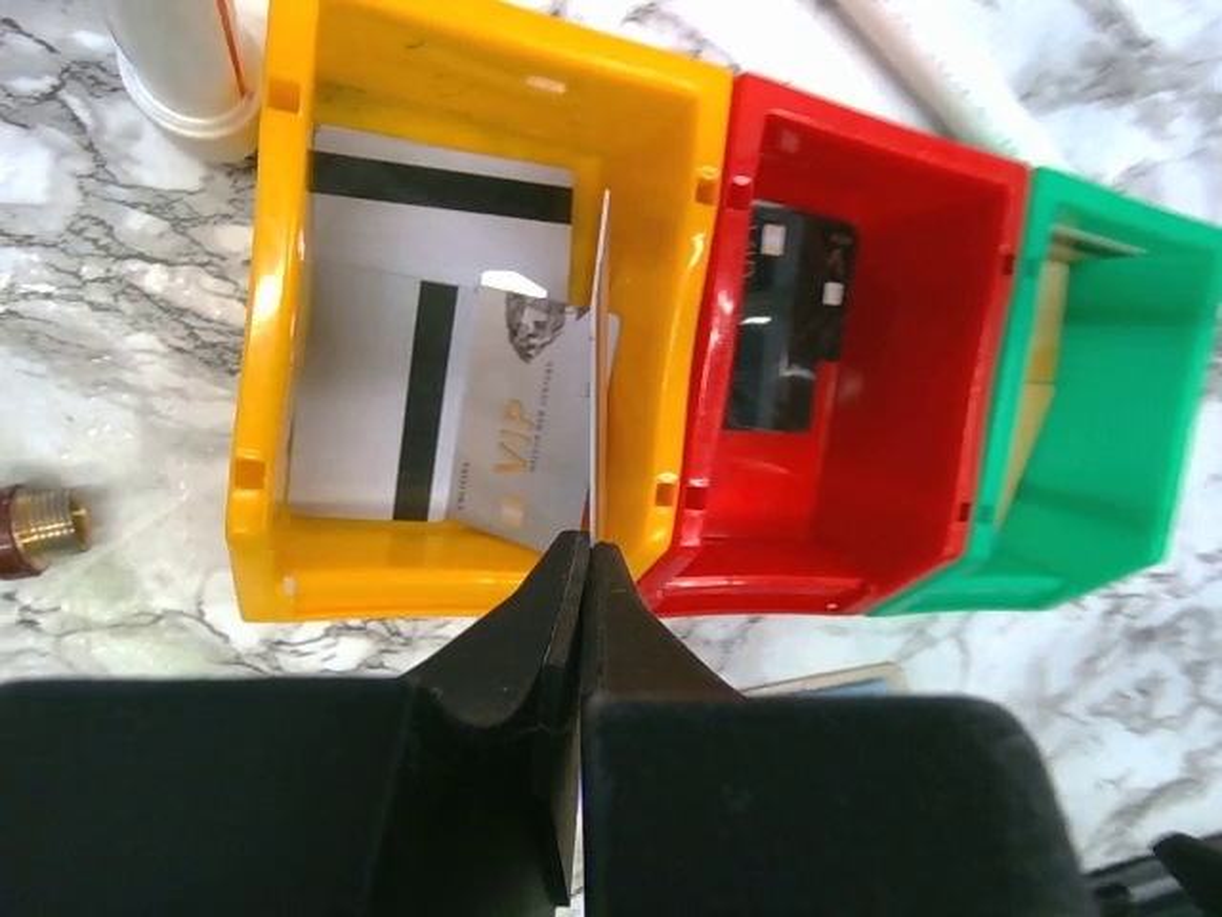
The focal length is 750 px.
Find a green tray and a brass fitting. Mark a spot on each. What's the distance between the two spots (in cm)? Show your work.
Green tray: at (1089, 520), depth ≈ 34.4 cm
Brass fitting: at (44, 524), depth ≈ 21.3 cm
Offset in the image plane ≈ 38.4 cm
Depth offset = 34.4 - 21.3 = 13.1 cm
Total distance = √(offset in the image plane² + depth offset²) = √(38.4² + 13.1²) = 40.6 cm
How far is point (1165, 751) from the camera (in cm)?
48.5
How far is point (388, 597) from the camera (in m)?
0.232
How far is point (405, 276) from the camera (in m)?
0.247
